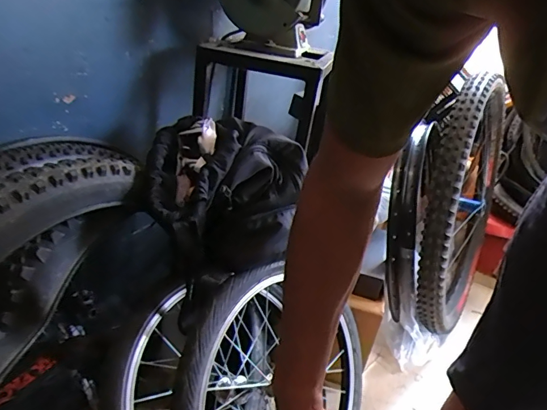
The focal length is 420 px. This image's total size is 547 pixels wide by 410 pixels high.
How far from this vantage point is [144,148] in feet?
3.052

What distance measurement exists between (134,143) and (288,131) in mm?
698

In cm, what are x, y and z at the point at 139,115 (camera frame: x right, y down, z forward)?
(-27.7, -18.4, 86.7)

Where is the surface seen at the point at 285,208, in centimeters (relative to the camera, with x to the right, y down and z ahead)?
(2.0, 0.6, 68.7)

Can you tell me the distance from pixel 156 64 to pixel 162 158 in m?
0.292

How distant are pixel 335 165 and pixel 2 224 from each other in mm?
373

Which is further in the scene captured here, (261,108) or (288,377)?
(261,108)

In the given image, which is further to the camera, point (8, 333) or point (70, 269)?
point (70, 269)

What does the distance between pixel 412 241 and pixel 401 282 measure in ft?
0.352

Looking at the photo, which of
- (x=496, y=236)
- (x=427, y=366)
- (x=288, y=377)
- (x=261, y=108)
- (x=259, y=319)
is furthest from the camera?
(x=496, y=236)

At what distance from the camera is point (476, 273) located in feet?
4.927

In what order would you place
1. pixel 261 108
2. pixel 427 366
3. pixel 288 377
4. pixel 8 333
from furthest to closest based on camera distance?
pixel 261 108, pixel 427 366, pixel 8 333, pixel 288 377

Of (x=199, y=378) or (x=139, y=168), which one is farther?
(x=139, y=168)

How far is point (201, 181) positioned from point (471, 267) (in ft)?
3.825

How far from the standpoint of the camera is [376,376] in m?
1.080

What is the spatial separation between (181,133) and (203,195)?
19.1 centimetres

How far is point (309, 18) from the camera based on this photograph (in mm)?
771

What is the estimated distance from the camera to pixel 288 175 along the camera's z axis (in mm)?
709

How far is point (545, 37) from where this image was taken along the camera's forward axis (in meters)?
0.229

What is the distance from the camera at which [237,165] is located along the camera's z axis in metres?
0.652

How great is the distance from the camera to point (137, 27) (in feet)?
2.573

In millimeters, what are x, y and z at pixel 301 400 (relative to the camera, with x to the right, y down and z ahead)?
(29, 203, 430)

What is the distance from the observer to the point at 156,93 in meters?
0.890
